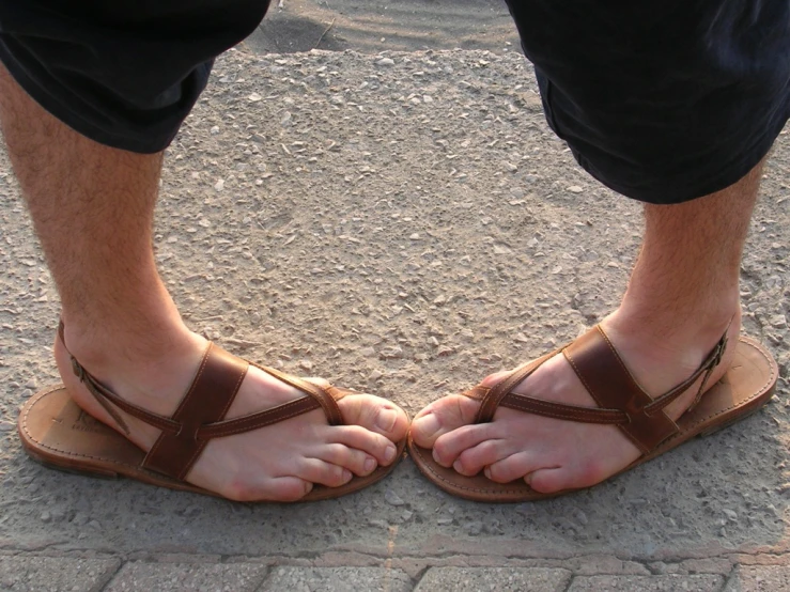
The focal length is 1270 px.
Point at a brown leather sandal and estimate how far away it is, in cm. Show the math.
Position in the image: (179, 433)
Opposite edges: (21, 430), (403, 439)
Span in the image = √((403 - 21)² + (439 - 430)²) = 382 px
Actual span ≈ 27.6 cm
Depth = focal length · actual span / span in the image = 1270 · 27.6 / 382 = 91.8 cm
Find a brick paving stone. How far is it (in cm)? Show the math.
Position in the image: (187, 578)
Opposite edges: (112, 578), (264, 576)
Span in the image = √((264 - 112)² + (578 - 576)²) = 152 px
Actual span ≈ 10.4 cm
Depth = focal length · actual span / span in the image = 1270 · 10.4 / 152 = 86.9 cm
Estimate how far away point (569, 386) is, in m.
0.92
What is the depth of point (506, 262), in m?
1.09
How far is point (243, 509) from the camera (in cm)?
91.3
